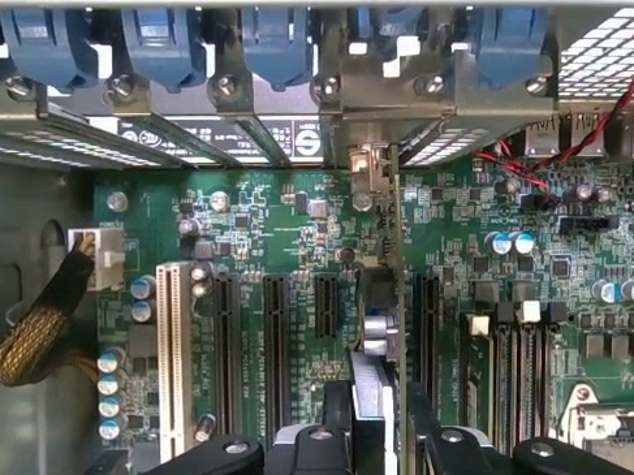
Is the silver bracket at (369,117) set back farther from the camera than the green motherboard at (572,286)? Yes or no?
no
Estimate, in the real 3D scene, the distance from the silver bracket at (369,117) to the green motherboard at (572,286). I need it in centimeters. A rough figure will do.
~15 centimeters
From where this photo was taken, how far away is the gpu at (374,410)? I need it in centimeters. A rough figure will do.
~12 centimeters
Which lies at a shorter distance from the camera: the point at (564,147) or the point at (205,83)?
the point at (205,83)
The point at (348,271) vs the point at (290,100), which is nearer the lens?
the point at (290,100)
